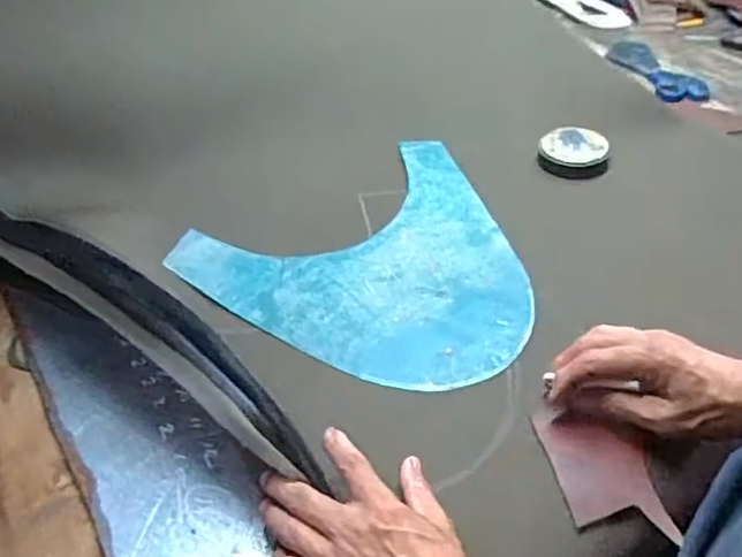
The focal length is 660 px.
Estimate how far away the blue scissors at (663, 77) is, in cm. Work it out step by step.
Edge pixels: (612, 44), (703, 102)
Actual span parallel to the image plane ≈ 15.8 cm
Span in the image = √((703 - 612)² + (102 - 44)²) = 108 px
Depth = focal length · actual span / span in the image = 660 · 15.8 / 108 = 96.6 cm
